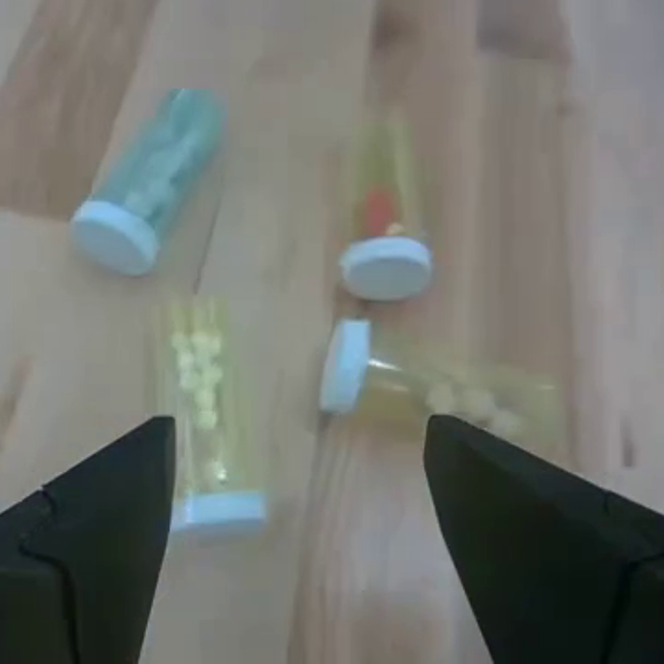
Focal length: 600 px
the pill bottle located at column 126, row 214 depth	17.2 centimeters
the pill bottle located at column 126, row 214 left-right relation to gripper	Left
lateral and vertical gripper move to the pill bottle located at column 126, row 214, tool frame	4.5 centimeters to the left / 2.7 centimeters up
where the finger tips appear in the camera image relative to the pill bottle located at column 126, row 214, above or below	Below
